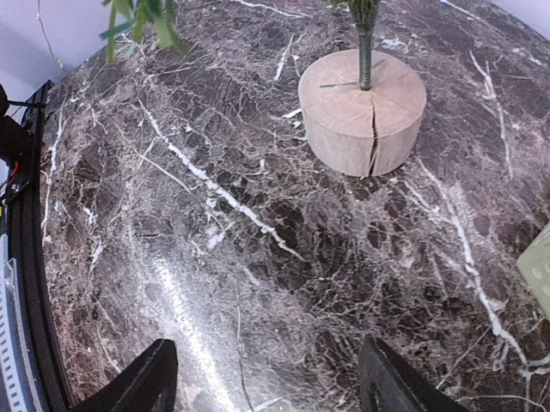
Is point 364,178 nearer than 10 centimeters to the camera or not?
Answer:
nope
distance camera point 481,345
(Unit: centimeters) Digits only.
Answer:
14.5
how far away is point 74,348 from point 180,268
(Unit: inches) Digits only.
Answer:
5.4
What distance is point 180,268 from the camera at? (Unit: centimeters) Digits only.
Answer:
21.9
